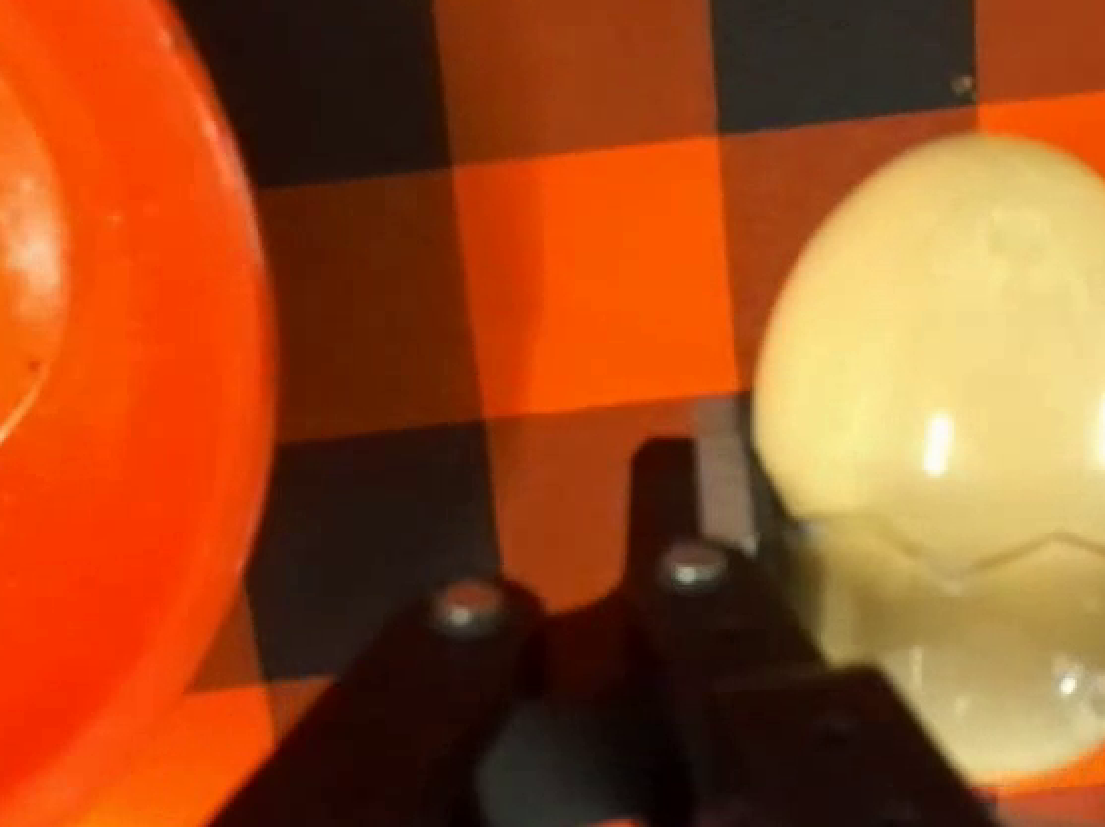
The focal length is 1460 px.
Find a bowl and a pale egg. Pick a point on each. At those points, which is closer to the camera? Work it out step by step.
Bowl: pixel (195, 270), depth ~ 17.1 cm
Pale egg: pixel (982, 348), depth ~ 14.5 cm
Compare the depths: 14.5 < 17.1
Answer: pale egg
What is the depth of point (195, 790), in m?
0.24
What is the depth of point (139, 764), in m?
0.24
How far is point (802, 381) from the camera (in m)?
0.15
